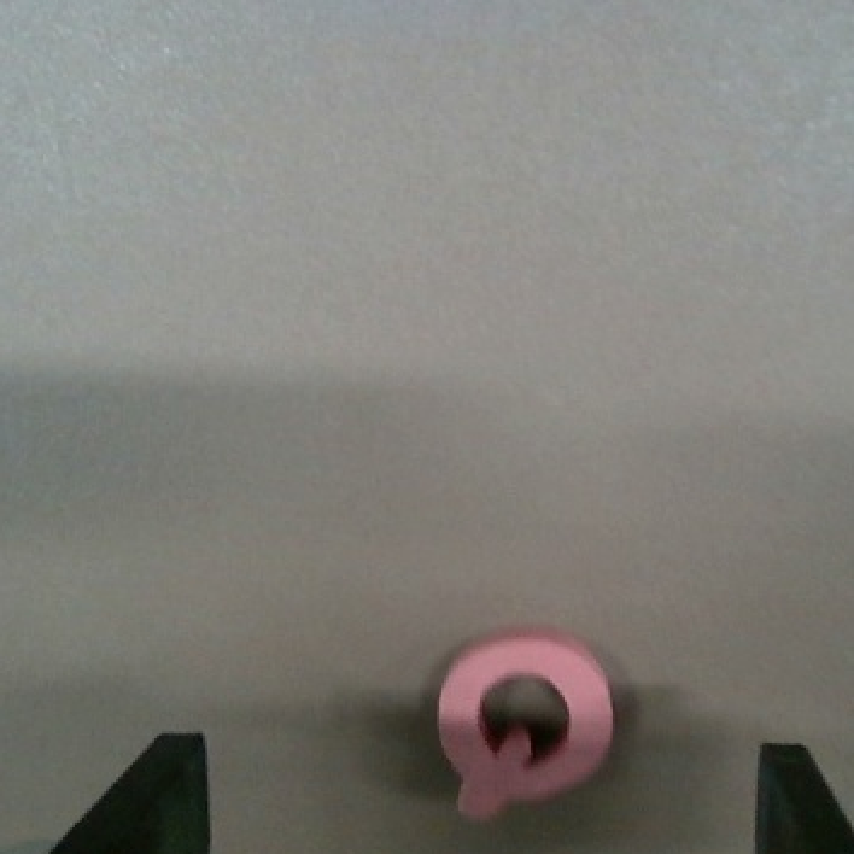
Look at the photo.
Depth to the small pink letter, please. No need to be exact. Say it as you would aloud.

Seven inches

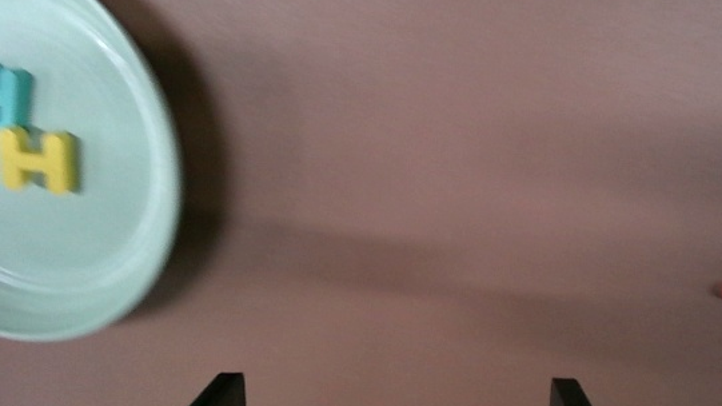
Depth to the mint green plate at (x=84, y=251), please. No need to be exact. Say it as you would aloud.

Eleven inches

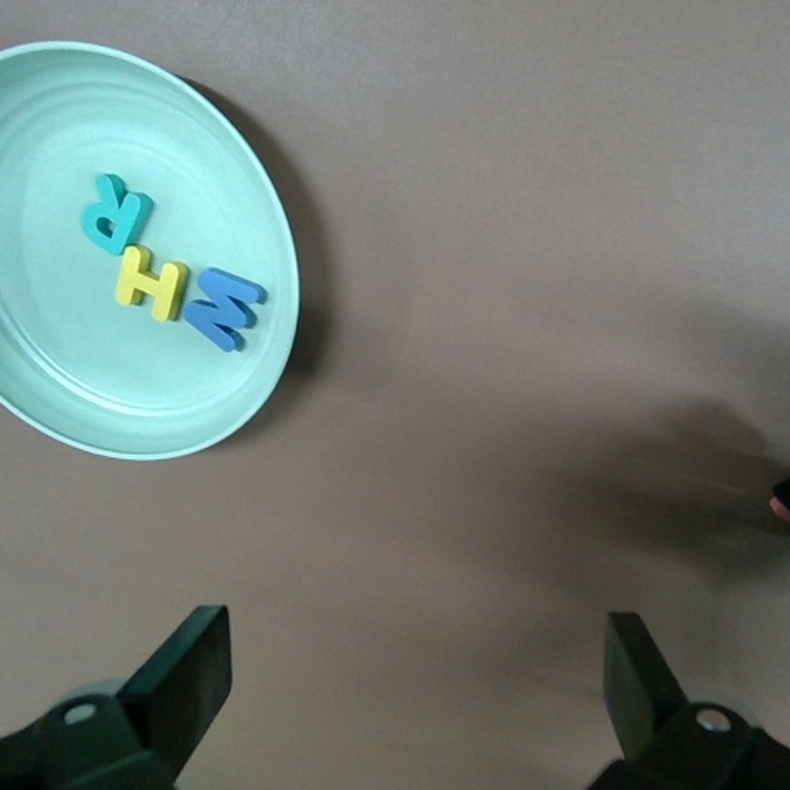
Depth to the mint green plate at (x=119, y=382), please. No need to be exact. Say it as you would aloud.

Fourteen inches

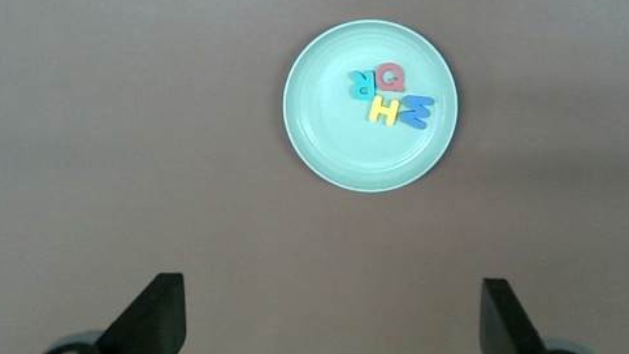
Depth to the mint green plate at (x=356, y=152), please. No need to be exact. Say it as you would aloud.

Twenty-four inches

